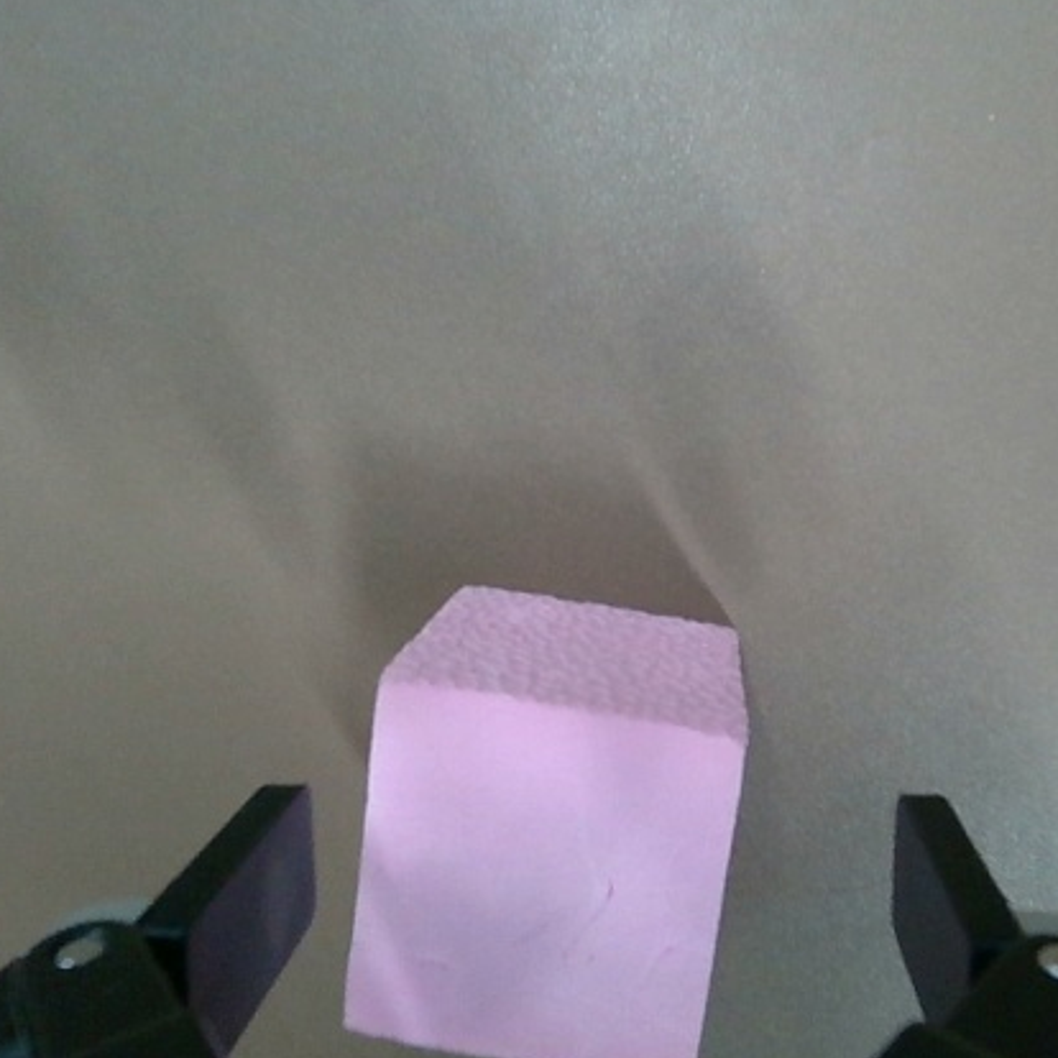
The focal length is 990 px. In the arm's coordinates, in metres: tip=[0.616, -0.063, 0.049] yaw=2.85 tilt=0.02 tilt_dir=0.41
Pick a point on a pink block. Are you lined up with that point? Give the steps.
Pink block: pixel (560, 742)
Where the gripper would land: (605, 845)
Error right in the picture ≈ -0.006 m
Error up in the picture ≈ 0.020 m
Picture right, in the arm's axes = (cos(yaw), sin(yaw)) = (cos(2.85), sin(2.85)) = (-0.958, 0.287)
Picture up, in the arm's axes = (-sin(yaw), cos(yaw)) = (-0.287, -0.958)
Move = error right × picture right + error up × picture up = -0.006 × (-0.958, 0.287) + 0.020 × (-0.287, -0.958) = (0.000, -0.021) m
New position = tip + move = (0.616, -0.063) + (0.000, -0.021) = (0.616, -0.084) m
Length of the move = √(0.000² + (-0.021)²) = 0.021 m
Lined up (within 0.02 m)? 0.021 ≥ 0.02, so no
